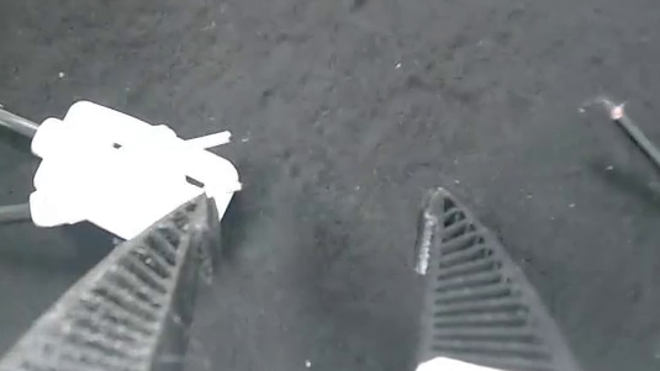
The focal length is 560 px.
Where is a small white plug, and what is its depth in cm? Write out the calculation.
Location: (127, 176)
Edges: (41, 160), (240, 189)
Size in pixels = sqrt((240 - 41)**2 + (189 - 160)**2) = 201 px
Physical size ~ 5.6 cm
Distance from the camera = focal length * physical size / size in pixels = 560 * 5.6 / 201 = 15.6 cm
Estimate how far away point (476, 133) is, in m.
0.172
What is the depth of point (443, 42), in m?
0.177
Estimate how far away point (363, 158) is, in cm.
16.9
